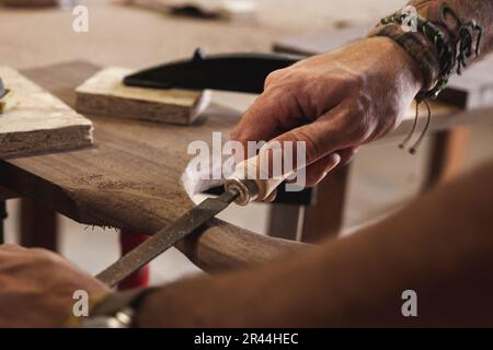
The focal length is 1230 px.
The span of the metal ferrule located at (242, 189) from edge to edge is 21 mm.
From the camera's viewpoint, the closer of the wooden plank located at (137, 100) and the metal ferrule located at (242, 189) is the metal ferrule.
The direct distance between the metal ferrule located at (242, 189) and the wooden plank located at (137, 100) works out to 280 mm.
